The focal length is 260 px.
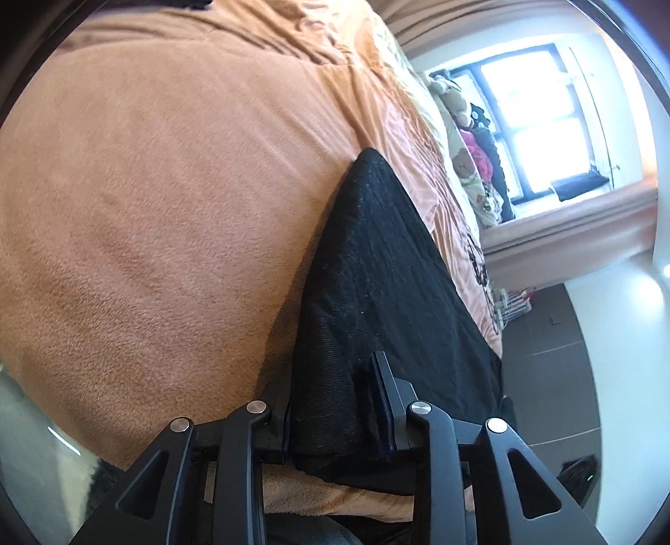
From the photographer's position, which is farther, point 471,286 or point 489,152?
point 489,152

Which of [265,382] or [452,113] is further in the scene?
[452,113]

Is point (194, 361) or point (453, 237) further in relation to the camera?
point (453, 237)

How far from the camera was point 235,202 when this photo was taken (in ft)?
0.385

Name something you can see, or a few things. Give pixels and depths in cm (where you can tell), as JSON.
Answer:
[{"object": "window", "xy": [544, 118]}, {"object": "pants", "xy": [377, 285]}, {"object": "orange bedspread", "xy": [167, 210], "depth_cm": 8.5}]

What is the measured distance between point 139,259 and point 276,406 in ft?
0.236

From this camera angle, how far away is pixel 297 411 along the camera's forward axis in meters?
0.083

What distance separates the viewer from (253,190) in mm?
130

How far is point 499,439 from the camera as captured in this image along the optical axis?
55 mm

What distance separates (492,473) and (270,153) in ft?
0.640

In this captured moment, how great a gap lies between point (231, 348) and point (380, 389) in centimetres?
6.1

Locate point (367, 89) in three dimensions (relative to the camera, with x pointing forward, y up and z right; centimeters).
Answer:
(36.6, 36.1, 5.3)

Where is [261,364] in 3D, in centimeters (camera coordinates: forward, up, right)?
(10.6, -3.3, -3.3)

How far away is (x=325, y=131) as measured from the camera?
226 mm

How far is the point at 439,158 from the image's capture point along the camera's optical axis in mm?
808

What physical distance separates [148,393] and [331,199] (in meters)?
0.178

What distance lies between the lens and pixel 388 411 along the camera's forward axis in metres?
0.077

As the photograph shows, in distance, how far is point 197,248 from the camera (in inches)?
3.72
